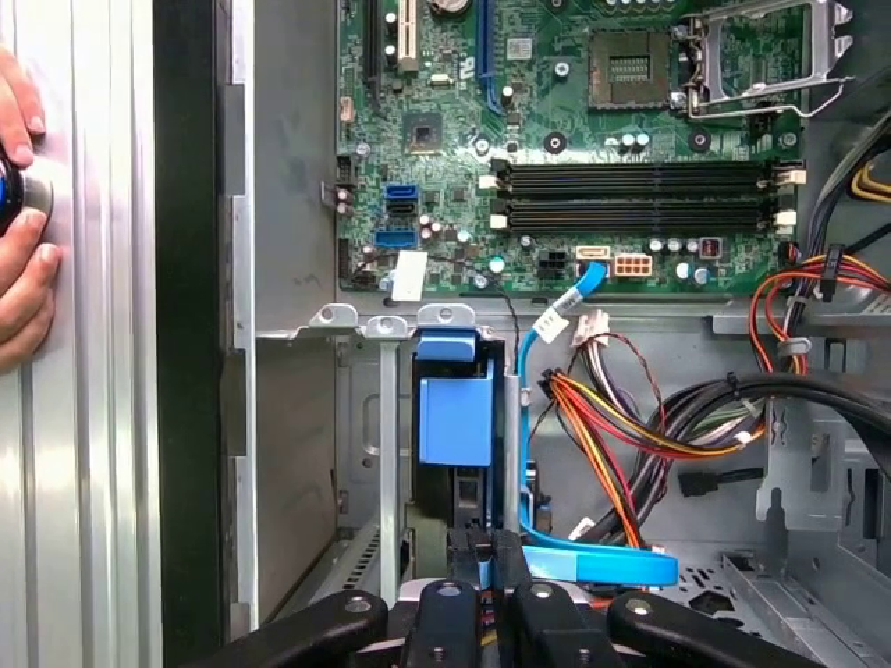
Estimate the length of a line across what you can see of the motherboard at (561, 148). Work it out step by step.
Real span ~ 24.4 cm
Edges: (337, 148), (799, 148)
Span in pixels = 799 - 337 = 462 px
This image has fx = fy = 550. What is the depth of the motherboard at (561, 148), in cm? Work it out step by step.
Distance from the camera = focal length * real span / span in pixels = 550 * 24.4 / 462 = 29.0 cm
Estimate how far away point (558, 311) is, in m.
0.249
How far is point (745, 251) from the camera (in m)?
0.285
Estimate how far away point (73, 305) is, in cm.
34.9
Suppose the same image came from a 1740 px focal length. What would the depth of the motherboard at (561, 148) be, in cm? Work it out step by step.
Distance from the camera = focal length * real span / span in pixels = 1740 * 24.4 / 462 = 91.9 cm
